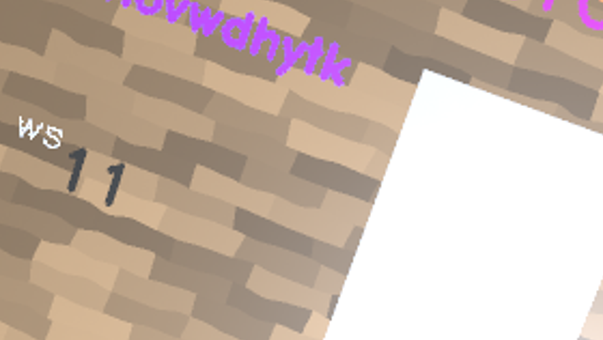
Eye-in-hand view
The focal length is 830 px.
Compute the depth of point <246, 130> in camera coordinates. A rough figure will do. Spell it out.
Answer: Twelve inches
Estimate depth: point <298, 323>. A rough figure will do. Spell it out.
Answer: Twelve inches
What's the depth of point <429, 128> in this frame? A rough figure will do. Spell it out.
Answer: Eleven inches
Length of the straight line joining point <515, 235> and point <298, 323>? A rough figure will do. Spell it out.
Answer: Three inches
